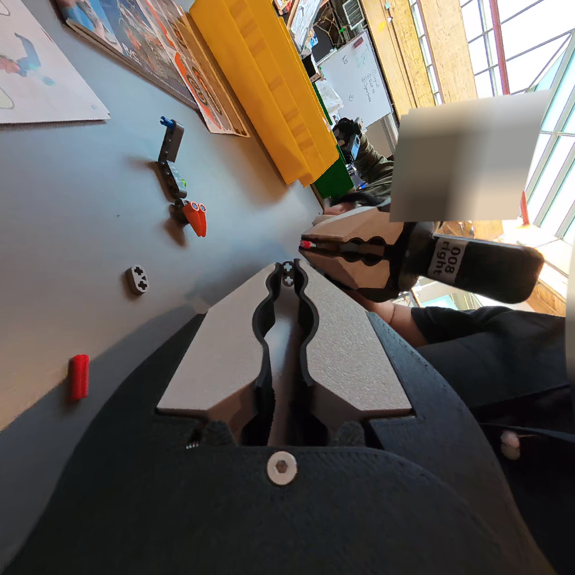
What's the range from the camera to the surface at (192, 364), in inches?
Around 3 inches
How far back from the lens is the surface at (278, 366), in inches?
Around 9 inches
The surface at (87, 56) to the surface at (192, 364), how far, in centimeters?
Around 22 centimeters
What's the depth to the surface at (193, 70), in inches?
Around 12 inches
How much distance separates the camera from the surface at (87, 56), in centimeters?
Around 17 centimeters
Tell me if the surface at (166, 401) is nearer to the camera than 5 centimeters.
No
